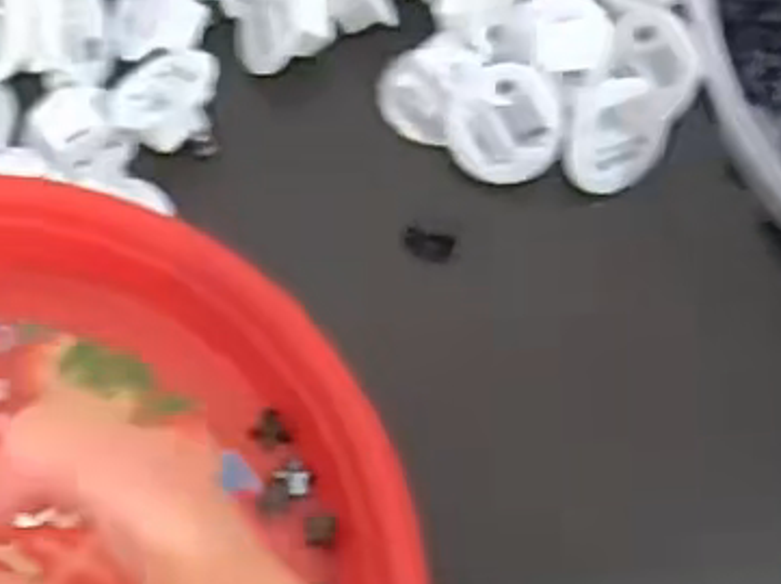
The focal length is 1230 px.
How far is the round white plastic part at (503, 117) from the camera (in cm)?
36.3
